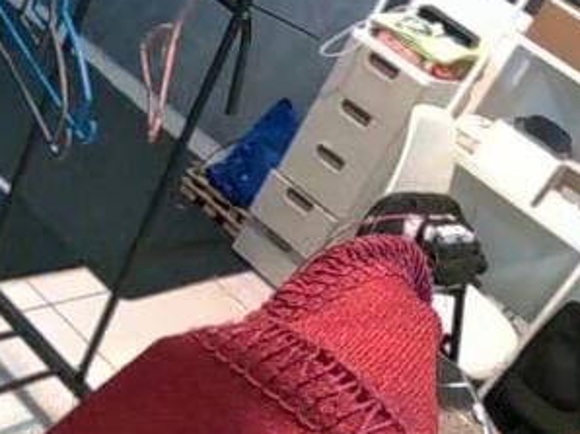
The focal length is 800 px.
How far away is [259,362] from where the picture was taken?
67 millimetres

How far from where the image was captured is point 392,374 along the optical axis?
0.072 meters

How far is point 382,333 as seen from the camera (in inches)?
3.01

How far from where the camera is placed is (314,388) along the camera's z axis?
6.5 cm

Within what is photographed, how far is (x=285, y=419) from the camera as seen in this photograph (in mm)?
64

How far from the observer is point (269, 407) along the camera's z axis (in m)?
0.064

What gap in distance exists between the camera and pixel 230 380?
0.066 meters
